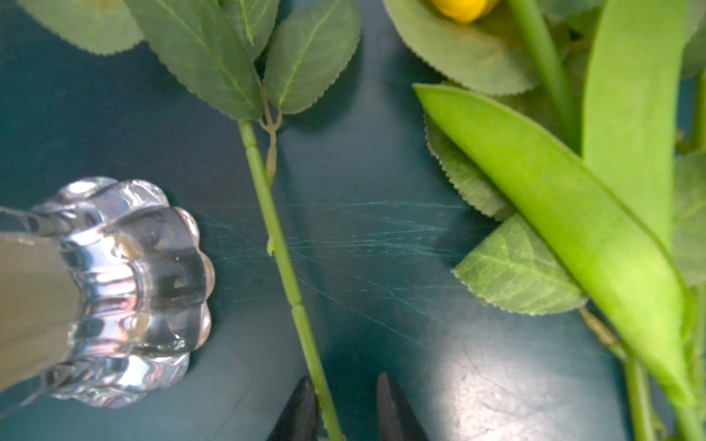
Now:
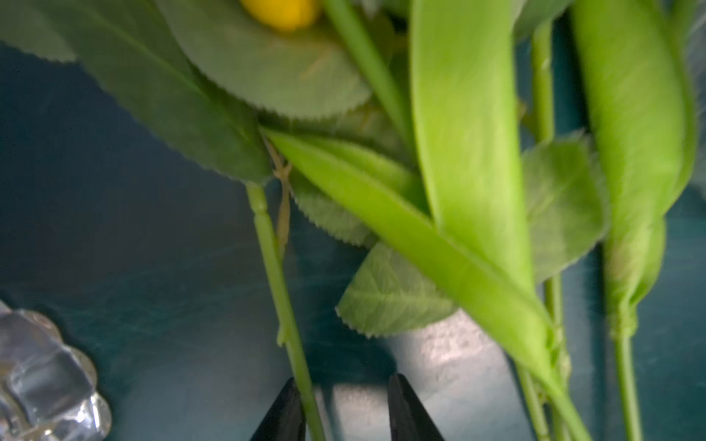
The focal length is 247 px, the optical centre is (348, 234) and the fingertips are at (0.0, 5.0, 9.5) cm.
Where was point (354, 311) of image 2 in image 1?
[477, 273]
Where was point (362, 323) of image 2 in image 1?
[483, 287]
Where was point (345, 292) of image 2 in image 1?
[469, 255]
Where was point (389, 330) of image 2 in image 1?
[508, 302]
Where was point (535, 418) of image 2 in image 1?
out of view
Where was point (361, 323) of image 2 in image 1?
[483, 287]
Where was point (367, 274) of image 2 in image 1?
[500, 240]
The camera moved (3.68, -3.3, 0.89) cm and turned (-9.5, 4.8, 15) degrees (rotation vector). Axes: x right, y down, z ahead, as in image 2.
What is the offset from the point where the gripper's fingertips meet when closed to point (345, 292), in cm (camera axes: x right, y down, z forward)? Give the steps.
Match in image 1: (469, 255)
Lens distortion: small
Without the rotation = (469, 255) rotated by (9.5, -4.8, -15) degrees = (442, 186)
Disparity in y = 186 - 292 = -106 px
Pixels from centre = 186 - 234 = -48 px
Depth = (focal length * move down - pixels from centre * move ahead) / disparity = (247 * (-3.3) - (-48) * 0.89) / (-106) = (-815.1 - (-42.72)) / (-106) = -772.38 / (-106) = 7.3 cm
Right of the camera = (x - centre x) * depth / focal length = (345 - 348) * 7.3 / 247 = -0.1 cm
Down from the camera = (y - centre y) * depth / focal length = (292 - 234) * 7.3 / 247 = 1.7 cm
From the fingertips = (right, down, depth) - fingertips = (-0.1, 1.7, 7.3) - (0.0, 5.0, 9.5) = (-0.1, -3.3, -2.2) cm
Between the fingers? no
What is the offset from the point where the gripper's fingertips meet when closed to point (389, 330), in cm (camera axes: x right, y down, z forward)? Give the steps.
Match in image 1: (508, 302)
Lens distortion: small
Without the rotation = (508, 302) rotated by (9.5, -4.8, -15) degrees = (484, 220)
Disparity in y = 220 - 330 = -110 px
Pixels from centre = 220 - 234 = -14 px
Depth = (focal length * move down - pixels from centre * move ahead) / disparity = (247 * (-3.3) - (-14) * 0.89) / (-110) = (-815.1 - (-12.46)) / (-110) = -802.64 / (-110) = 7.3 cm
Right of the camera ≈ 1.2 cm
Down from the camera ≈ 2.6 cm
From the fingertips = (right, down, depth) - fingertips = (1.2, 2.6, 7.3) - (0.0, 5.0, 9.5) = (1.2, -2.4, -2.2) cm
Between the fingers? no
